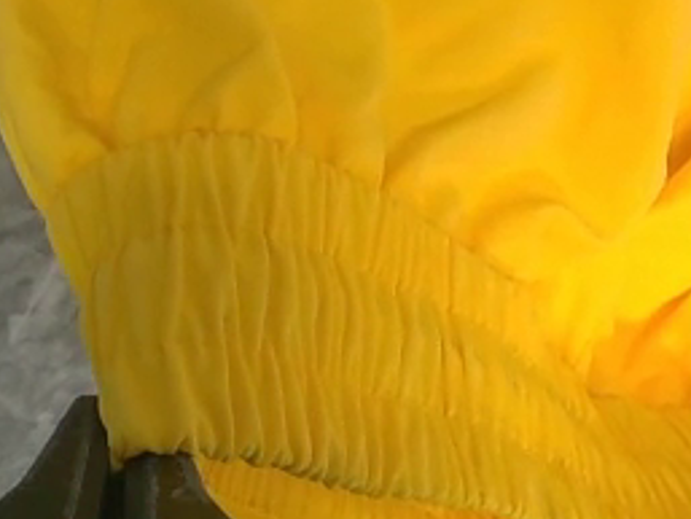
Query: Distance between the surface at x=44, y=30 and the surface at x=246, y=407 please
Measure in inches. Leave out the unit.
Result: 2.7
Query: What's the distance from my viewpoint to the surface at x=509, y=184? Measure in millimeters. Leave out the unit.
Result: 204
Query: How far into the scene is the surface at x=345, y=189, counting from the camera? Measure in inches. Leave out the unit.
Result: 6.8
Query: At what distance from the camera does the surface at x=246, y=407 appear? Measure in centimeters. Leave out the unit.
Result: 14.3
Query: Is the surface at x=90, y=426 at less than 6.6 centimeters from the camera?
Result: No.
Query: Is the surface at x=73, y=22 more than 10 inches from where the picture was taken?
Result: No.
